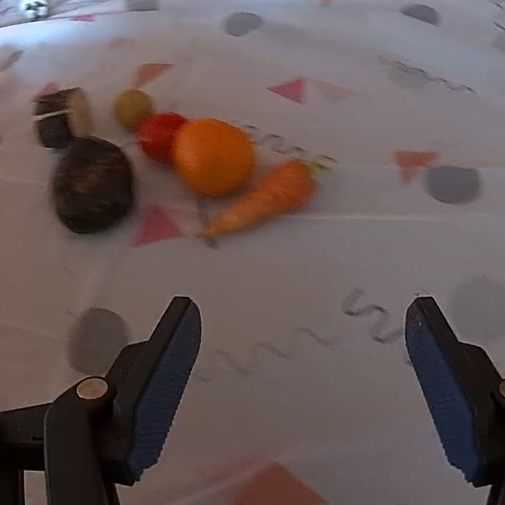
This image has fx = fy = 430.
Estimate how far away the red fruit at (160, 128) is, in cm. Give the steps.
Actual span: about 2.7 cm
Edges: (149, 158), (167, 112)
Span in the image = sqrt((167 - 149)^2 + (158 - 112)^2) = 49 px
Depth = focal length * actual span / span in the image = 430 * 2.7 / 49 = 23.7 cm
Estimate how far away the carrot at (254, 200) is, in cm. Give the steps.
Actual span: about 4.8 cm
Edges: (219, 215), (314, 177)
Span in the image = sqrt((314 - 219)^2 + (215 - 177)^2) = 102 px
Depth = focal length * actual span / span in the image = 430 * 4.8 / 102 = 20.2 cm
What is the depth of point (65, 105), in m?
0.219
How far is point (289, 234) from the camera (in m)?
0.200
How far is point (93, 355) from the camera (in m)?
0.158
